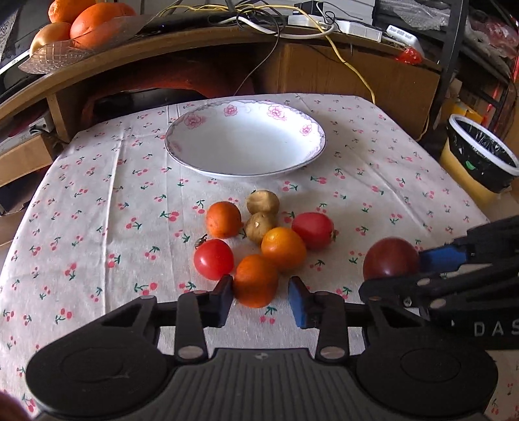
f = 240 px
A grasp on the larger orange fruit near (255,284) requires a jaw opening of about 2.8 centimeters.
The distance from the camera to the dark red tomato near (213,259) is 15.8 centimeters.
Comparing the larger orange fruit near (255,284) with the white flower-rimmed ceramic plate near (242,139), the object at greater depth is the white flower-rimmed ceramic plate.
